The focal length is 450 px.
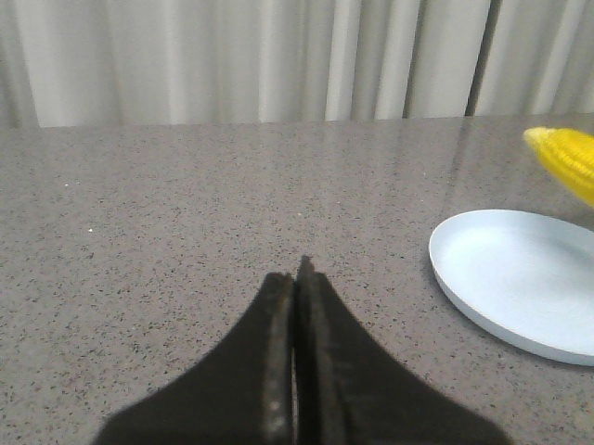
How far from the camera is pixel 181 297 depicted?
1.148 feet

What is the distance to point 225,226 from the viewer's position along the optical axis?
0.439m

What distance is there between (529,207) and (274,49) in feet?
1.289

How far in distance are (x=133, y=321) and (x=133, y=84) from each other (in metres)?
0.435

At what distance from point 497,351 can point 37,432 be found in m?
0.290

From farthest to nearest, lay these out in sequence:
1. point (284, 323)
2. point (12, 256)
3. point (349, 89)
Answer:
point (349, 89)
point (12, 256)
point (284, 323)

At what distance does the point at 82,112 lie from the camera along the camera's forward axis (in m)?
0.648

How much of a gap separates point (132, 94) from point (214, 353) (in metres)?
0.657

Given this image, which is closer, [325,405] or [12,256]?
[325,405]

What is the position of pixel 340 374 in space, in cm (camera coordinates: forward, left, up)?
(7.3, -0.7, -2.7)

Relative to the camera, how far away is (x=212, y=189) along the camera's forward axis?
1.649 ft

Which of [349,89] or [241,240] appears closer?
[241,240]

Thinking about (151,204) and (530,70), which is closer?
(151,204)

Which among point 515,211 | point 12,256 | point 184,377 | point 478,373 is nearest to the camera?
point 184,377

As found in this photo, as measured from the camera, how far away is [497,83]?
2.519ft

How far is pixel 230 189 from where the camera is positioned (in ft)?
1.656

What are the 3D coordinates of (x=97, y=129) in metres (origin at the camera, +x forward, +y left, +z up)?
(0.641, 0.280, 0.102)

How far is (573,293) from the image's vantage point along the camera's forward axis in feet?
1.217

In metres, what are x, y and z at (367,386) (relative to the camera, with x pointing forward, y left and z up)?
(0.069, -0.011, -0.028)

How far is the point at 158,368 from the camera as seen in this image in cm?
29.2

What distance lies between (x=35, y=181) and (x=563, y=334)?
0.521 m

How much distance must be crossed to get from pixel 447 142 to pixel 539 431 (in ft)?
1.503

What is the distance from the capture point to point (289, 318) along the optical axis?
9.6 cm
